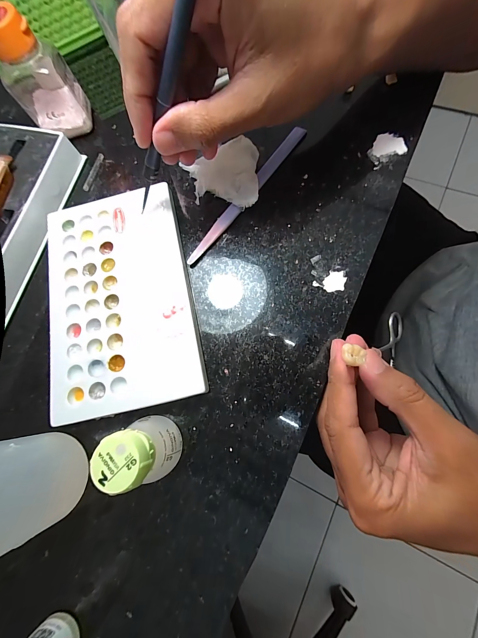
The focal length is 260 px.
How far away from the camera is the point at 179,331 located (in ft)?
0.52

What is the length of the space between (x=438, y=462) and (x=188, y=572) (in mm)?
136

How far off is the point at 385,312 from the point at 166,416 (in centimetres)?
36.9

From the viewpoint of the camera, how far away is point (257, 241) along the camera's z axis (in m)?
0.18

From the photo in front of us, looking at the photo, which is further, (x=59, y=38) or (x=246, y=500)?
(x=59, y=38)

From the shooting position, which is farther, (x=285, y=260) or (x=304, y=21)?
(x=285, y=260)

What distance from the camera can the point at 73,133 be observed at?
0.732 feet

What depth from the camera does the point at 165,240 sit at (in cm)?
18.1

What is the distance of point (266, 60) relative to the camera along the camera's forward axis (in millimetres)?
120

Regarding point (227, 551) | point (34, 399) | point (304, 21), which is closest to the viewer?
point (304, 21)

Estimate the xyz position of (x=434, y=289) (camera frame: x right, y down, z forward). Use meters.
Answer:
(0.284, -0.043, 0.377)

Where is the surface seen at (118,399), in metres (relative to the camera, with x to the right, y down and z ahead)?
(-0.070, 0.047, 0.153)

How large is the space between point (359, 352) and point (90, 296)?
16.7cm

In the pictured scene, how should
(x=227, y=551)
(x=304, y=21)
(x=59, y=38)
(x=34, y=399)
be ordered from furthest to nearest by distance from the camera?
1. (x=59, y=38)
2. (x=34, y=399)
3. (x=227, y=551)
4. (x=304, y=21)

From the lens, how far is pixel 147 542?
0.14m

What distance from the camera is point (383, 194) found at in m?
0.18

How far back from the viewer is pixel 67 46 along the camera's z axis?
26.2cm

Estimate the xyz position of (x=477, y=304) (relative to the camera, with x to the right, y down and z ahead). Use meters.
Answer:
(0.241, -0.014, 0.263)

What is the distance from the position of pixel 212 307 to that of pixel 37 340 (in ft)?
0.41

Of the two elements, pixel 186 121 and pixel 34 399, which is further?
pixel 34 399

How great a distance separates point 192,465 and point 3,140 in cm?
28.3

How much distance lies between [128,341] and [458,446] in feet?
0.60

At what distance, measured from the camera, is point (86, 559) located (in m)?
0.14
